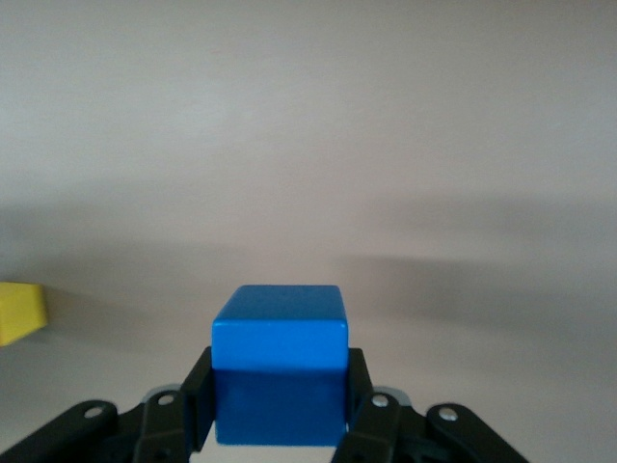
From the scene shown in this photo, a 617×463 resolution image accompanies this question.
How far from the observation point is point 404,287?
33.6 centimetres

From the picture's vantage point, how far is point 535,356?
1.083 feet

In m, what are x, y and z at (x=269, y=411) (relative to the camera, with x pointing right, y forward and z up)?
(-0.015, 0.133, -0.064)

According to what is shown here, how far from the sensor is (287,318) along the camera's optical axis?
0.435ft

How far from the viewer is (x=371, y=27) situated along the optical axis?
11.65 inches

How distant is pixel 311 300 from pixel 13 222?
39.8 centimetres

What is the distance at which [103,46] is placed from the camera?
13.19 inches

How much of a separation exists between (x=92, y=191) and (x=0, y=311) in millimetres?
152

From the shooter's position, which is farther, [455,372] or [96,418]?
[455,372]

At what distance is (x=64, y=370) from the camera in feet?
1.389

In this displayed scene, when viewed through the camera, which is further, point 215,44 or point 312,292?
point 215,44

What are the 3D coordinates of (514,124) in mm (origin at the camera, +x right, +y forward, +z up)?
(161, 294, 86)

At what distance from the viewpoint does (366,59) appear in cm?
30.1

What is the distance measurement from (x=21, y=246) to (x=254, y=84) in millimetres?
308

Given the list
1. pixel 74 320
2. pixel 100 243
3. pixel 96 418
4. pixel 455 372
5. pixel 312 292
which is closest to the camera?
pixel 96 418

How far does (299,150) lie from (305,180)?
0.087 ft

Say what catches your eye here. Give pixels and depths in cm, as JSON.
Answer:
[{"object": "blue cube", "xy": [280, 370], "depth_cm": 13.2}]

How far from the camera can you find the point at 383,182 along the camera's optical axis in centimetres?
32.0
